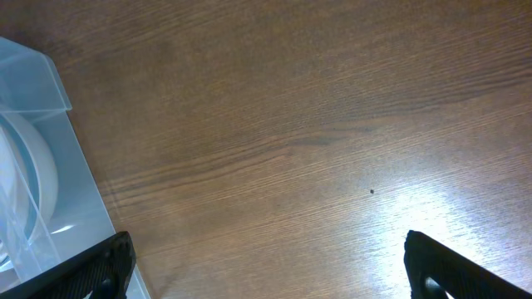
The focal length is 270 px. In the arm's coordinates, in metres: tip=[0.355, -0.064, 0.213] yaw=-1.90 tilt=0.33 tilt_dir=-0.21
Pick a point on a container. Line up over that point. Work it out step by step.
Container: pixel (37, 83)
Going straight down, the gripper lands at: (271, 159)
Error right in the picture ≈ -0.274 m
Error up in the picture ≈ 0.087 m
Picture right, in the arm's axes = (cos(yaw), sin(yaw)) = (cos(-1.90), sin(-1.90)) = (-0.323, -0.946)
Picture up, in the arm's axes = (-sin(yaw), cos(yaw)) = (0.946, -0.323)
Move = error right * picture right + error up * picture up = -0.274 * (-0.323, -0.946) + 0.087 * (0.946, -0.323) = (0.171, 0.231) m
New position = tip + move = (0.355, -0.064) + (0.171, 0.231) = (0.526, 0.167) m
Length of the move = sqrt(0.171^2 + 0.231^2) = 0.287 m
Lined up before the move (within 0.02 m)? 0.287 >= 0.02, so no
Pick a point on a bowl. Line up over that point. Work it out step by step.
Bowl: pixel (22, 181)
Going straight down, the gripper lands at: (271, 159)
Error right in the picture ≈ -0.223 m
Error up in the picture ≈ -0.011 m
Picture right, in the arm's axes = (cos(yaw), sin(yaw)) = (cos(-1.90), sin(-1.90)) = (-0.323, -0.946)
Picture up, in the arm's axes = (-sin(yaw), cos(yaw)) = (0.946, -0.323)
Move = error right * picture right + error up * picture up = -0.223 * (-0.323, -0.946) + (-0.011) * (0.946, -0.323) = (0.062, 0.215) m
New position = tip + move = (0.355, -0.064) + (0.062, 0.215) = (0.417, 0.151) m
Length of the move = sqrt(0.062^2 + 0.215^2) = 0.224 m
Lined up before the move (within 0.02 m)? 0.224 >= 0.02, so no
